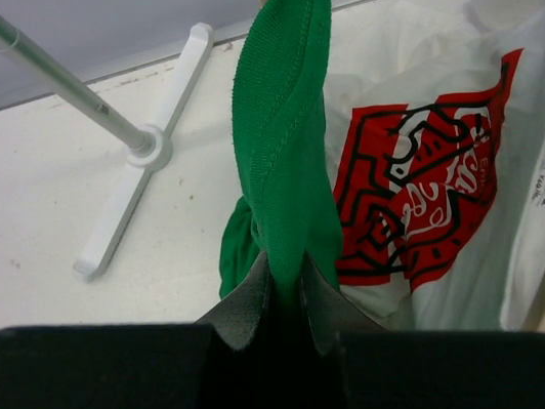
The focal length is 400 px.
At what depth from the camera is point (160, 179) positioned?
547mm

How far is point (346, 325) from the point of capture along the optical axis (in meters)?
0.080

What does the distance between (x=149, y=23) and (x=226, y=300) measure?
557 millimetres

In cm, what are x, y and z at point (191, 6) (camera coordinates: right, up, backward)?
(-10.9, 26.5, -53.9)

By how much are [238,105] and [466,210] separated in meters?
0.319

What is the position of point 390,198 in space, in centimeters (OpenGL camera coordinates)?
(13.7, 0.7, -46.1)

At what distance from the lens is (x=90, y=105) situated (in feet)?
1.308

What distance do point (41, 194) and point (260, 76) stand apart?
574mm

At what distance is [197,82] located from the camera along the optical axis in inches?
22.25

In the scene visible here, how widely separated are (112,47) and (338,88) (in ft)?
1.111

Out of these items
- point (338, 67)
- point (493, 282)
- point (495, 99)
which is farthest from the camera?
point (338, 67)

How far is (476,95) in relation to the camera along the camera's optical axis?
40.7cm

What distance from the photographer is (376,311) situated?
0.417 meters

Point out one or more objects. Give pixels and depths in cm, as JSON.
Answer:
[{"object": "fabric", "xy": [288, 40], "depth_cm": 10.2}]

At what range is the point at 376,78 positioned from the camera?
1.620 feet

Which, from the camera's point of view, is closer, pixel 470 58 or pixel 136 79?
pixel 470 58

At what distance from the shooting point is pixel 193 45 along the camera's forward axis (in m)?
0.553

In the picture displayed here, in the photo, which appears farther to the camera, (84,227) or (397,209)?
(84,227)
